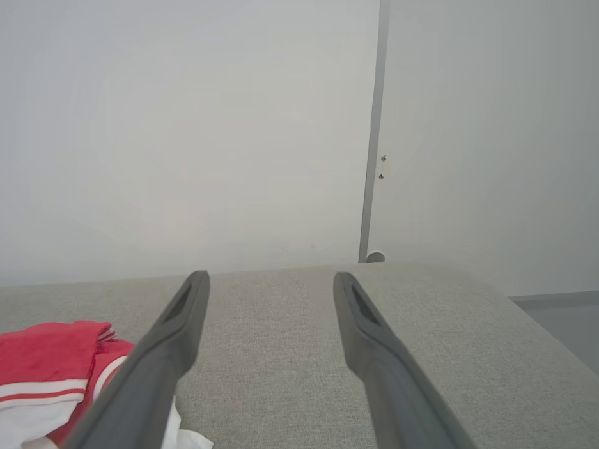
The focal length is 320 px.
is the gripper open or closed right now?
The gripper is open, with a clear gap between its two fingers.
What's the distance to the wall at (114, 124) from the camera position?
20.3 inches
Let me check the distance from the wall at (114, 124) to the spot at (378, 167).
20.5 inches
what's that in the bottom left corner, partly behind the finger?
red and white folded fabric
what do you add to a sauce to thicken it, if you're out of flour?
a cornstarch slurry
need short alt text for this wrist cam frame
A robot gripper points across a grey surface toward a pale wall, with some cloth off to one side.
